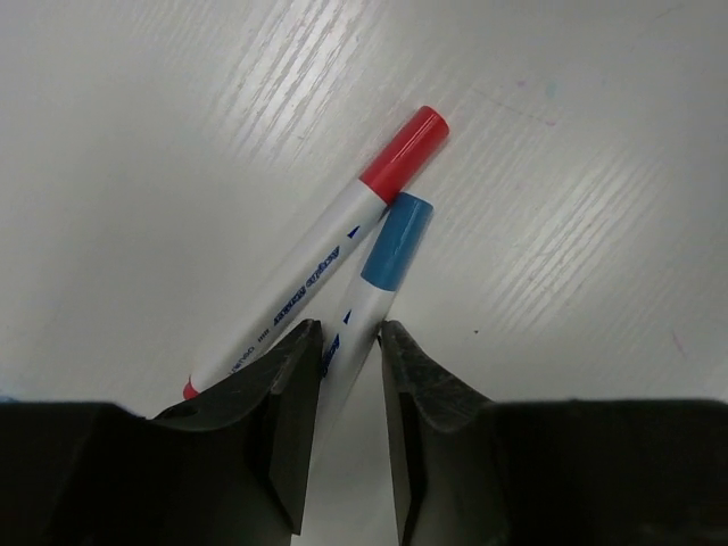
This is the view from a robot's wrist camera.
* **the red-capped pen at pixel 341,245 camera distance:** 5.6 inches
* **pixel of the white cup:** not in the image
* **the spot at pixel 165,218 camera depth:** 5.7 inches
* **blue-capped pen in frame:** yes
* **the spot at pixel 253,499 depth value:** 2.6 inches
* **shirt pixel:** not found
